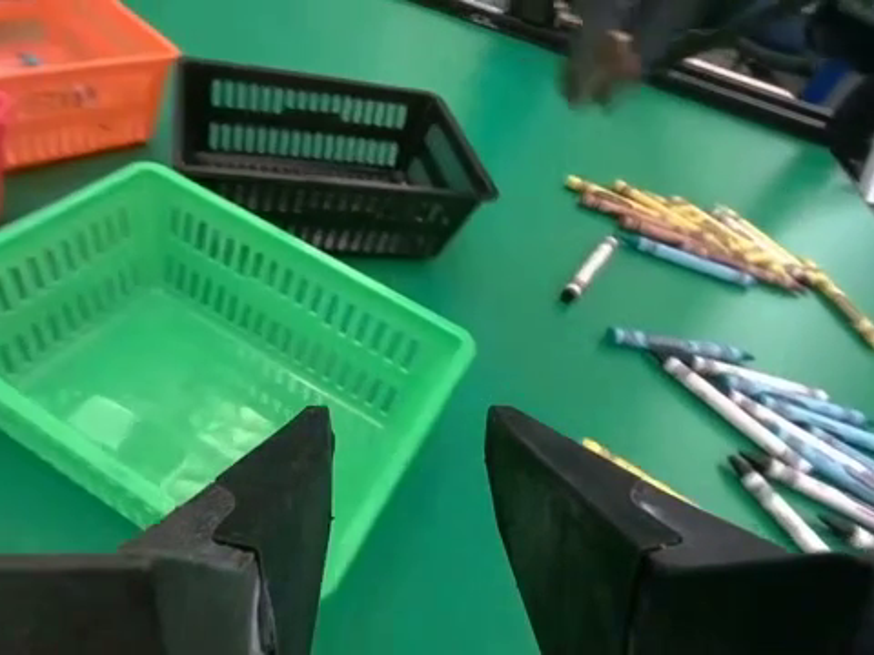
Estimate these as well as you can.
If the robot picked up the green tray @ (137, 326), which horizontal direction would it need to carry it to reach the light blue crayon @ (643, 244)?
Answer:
right
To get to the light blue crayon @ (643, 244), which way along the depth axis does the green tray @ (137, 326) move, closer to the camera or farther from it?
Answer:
farther
